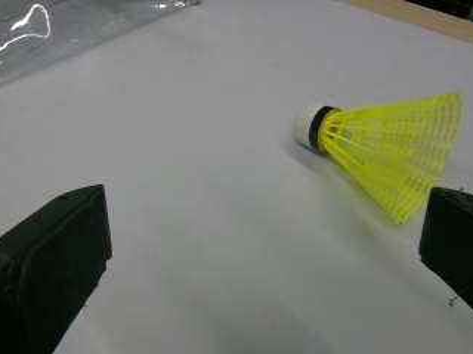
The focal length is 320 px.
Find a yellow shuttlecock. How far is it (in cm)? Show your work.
Location: (389, 140)
Opposite edges: (376, 106), (386, 210)
Span in pixels = √((386 - 376)² + (210 - 106)²) = 104 px
Real span ≈ 5.2 cm
Distance = focal length × real span / span in pixels = 320 × 5.2 / 104 = 16.0 cm
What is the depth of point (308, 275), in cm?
15.0
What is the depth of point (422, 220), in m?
0.166
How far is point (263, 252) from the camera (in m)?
0.157
